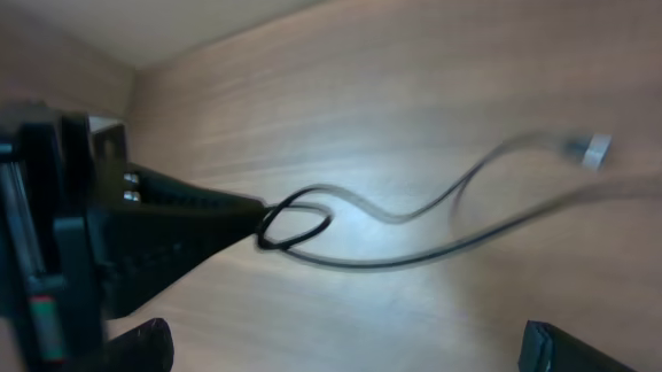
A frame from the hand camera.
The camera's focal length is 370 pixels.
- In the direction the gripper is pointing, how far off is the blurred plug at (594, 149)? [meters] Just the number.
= 0.211
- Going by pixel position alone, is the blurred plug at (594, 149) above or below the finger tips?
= above
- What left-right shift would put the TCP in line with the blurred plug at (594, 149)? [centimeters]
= 19.0 to the right
